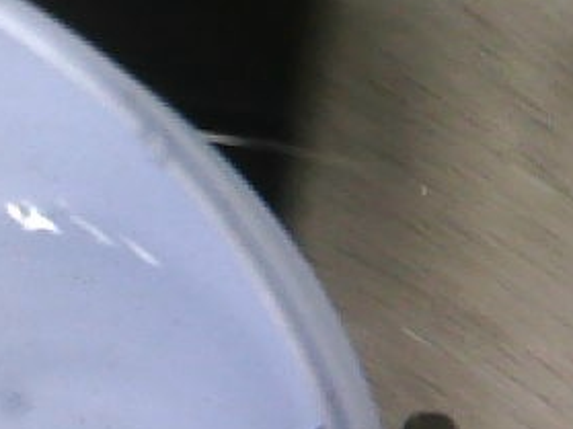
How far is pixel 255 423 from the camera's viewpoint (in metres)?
0.137

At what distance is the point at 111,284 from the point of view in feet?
0.469

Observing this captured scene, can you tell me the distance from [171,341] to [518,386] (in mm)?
165

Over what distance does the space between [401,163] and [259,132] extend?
4.7 cm

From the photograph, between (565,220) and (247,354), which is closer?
(247,354)

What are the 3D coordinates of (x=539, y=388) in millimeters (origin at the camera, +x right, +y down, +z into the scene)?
(71, 50, 279)

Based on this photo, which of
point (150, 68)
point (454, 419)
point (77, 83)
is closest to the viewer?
point (77, 83)

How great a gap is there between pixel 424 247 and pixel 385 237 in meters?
0.013

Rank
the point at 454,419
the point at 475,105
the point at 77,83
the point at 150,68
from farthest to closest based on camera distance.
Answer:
the point at 150,68, the point at 475,105, the point at 454,419, the point at 77,83

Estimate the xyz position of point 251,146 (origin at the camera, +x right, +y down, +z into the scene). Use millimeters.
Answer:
(-11, -21, 322)

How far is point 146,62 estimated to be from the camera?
33.8cm

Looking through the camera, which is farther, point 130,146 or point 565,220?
point 565,220

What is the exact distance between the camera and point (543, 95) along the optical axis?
302 mm

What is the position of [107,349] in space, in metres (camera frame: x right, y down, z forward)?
(-0.025, 0.019, 0.145)

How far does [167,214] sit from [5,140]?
0.024 m

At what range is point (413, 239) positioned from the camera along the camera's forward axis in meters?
0.303

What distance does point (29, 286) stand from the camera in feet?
0.484

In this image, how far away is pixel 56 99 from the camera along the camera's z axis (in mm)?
132

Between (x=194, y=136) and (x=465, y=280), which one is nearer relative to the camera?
(x=194, y=136)

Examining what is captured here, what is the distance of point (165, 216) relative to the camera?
5.32 inches

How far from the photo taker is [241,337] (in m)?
0.136

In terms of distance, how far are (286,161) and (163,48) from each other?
59mm

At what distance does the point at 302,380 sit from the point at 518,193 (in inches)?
7.16
